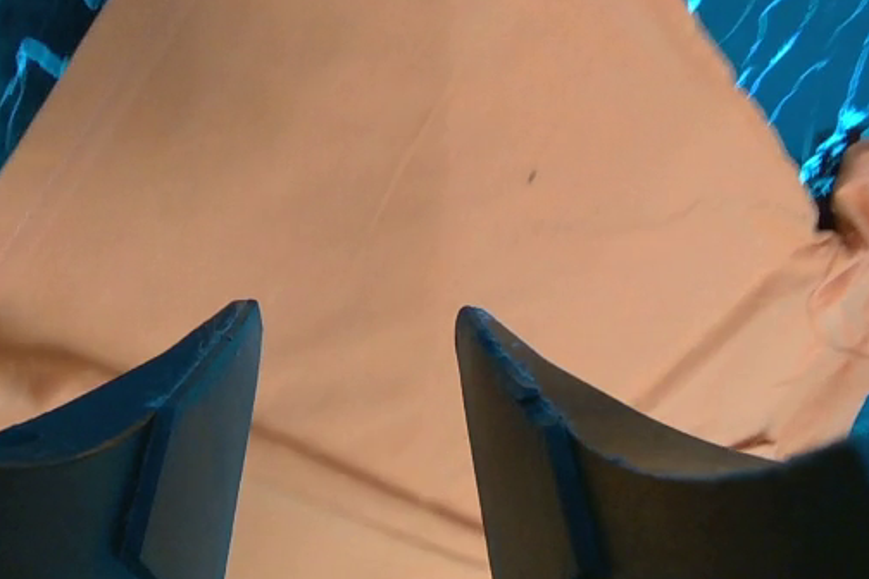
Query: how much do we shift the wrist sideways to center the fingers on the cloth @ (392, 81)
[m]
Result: 0.010 metres right, approximately.
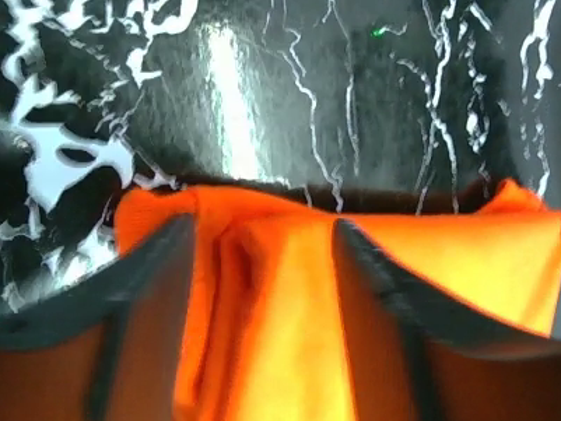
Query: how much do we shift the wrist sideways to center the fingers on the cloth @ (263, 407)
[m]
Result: 0.001 metres right, approximately.
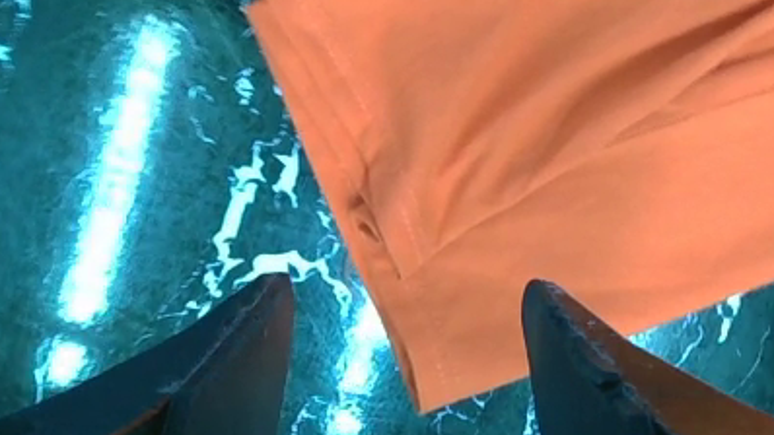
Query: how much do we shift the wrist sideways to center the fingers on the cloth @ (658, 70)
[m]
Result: 0.098 metres right, approximately.
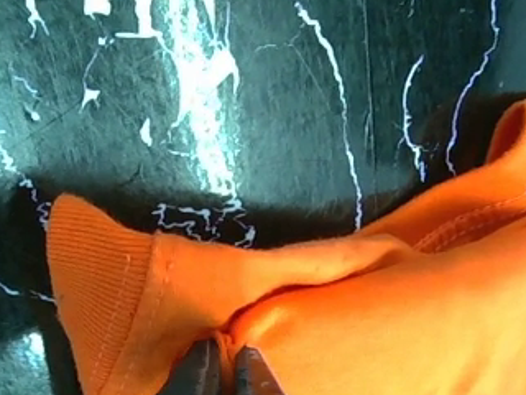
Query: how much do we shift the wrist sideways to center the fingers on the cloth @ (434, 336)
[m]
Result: 0.058 metres right, approximately.
